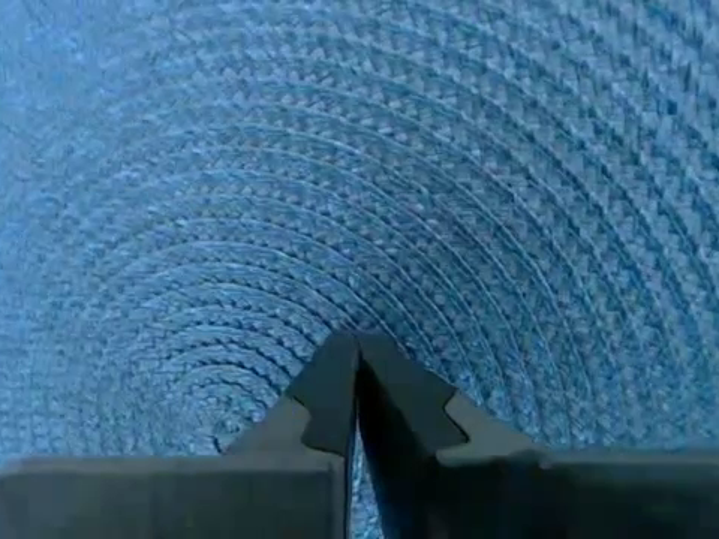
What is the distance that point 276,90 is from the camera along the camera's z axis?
9.9 centimetres

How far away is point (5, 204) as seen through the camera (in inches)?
4.66

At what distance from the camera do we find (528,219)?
97mm

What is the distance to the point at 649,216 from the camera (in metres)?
0.09

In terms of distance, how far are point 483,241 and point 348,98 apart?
3.9cm

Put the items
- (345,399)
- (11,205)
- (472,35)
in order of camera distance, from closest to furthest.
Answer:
(345,399), (472,35), (11,205)

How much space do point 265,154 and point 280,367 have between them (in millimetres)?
46

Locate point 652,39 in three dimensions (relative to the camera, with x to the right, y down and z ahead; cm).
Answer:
(5.2, -4.1, 9.1)

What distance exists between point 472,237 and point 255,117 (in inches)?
2.01

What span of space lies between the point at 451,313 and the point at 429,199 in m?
0.02

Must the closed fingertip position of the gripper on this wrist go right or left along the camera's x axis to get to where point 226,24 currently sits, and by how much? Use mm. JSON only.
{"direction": "left", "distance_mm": 30}

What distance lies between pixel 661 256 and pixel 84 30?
0.13 m

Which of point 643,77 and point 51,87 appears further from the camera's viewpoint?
point 51,87

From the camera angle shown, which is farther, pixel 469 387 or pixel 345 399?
pixel 469 387

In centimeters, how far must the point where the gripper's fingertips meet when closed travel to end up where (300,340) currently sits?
1.4

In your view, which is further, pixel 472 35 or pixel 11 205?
pixel 11 205

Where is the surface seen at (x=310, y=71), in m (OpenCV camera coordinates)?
(-0.010, -0.040, 0.098)

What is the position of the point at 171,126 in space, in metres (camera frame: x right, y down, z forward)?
(-0.044, -0.033, 0.110)

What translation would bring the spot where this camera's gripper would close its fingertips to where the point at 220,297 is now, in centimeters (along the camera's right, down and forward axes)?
(-3.3, -1.2, 0.2)

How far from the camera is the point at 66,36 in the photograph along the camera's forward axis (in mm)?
110

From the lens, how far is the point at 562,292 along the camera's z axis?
0.319 feet

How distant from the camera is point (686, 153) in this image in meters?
0.09

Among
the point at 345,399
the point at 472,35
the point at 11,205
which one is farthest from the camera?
the point at 11,205

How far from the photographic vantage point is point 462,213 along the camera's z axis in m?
0.10

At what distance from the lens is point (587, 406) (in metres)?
0.10

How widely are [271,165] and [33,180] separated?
0.218 ft
